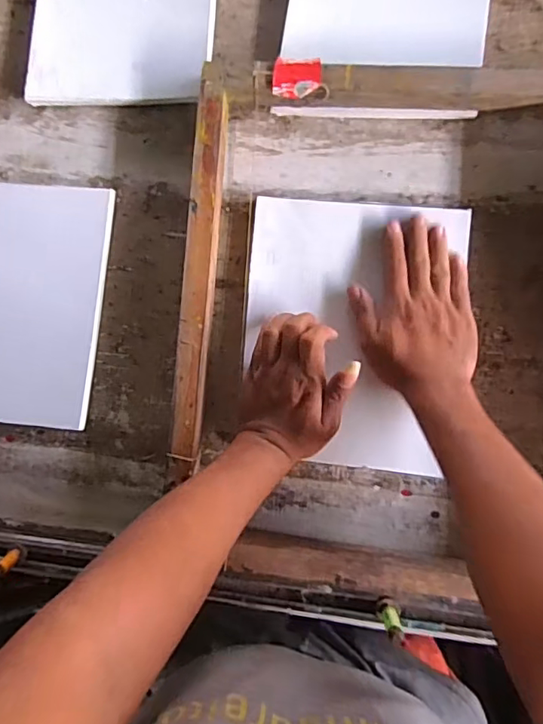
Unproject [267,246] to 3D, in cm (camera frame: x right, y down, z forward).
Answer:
(-0.5, -12.4, 56.0)

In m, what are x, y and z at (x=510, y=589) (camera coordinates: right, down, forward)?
(0.161, 0.152, 0.400)

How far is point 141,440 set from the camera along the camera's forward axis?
59.0cm

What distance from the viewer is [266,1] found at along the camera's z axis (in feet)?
1.81

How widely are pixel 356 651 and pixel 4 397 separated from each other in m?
0.45

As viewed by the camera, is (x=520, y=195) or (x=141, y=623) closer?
(x=141, y=623)

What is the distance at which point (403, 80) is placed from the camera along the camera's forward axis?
0.51 meters

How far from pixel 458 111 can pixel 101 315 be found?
441 mm

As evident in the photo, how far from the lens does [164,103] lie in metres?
0.56

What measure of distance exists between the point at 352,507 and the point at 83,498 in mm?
285

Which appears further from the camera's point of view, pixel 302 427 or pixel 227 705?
pixel 302 427

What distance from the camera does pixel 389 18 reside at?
21.35 inches

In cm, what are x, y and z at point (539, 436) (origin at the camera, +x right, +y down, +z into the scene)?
(26.4, 6.9, 56.3)

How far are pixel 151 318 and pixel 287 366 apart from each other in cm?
17.1

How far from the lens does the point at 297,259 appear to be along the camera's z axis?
0.56 meters

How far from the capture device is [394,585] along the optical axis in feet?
1.73

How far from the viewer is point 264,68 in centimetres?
51.1

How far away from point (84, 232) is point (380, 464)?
39.9 cm

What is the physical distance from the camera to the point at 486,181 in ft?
1.84

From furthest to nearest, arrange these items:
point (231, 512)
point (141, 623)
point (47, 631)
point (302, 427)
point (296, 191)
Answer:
1. point (296, 191)
2. point (302, 427)
3. point (231, 512)
4. point (141, 623)
5. point (47, 631)

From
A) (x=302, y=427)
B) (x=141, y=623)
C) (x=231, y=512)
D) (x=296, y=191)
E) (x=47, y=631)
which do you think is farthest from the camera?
(x=296, y=191)

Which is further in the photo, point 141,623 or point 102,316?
point 102,316

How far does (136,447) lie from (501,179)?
1.584 feet
